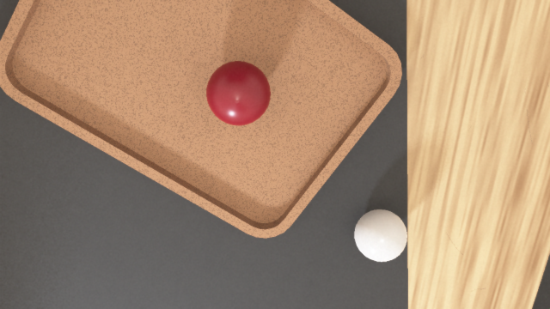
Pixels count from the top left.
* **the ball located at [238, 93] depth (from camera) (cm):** 26.4
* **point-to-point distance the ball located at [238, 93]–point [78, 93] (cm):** 11.5
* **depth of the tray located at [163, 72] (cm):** 29.8
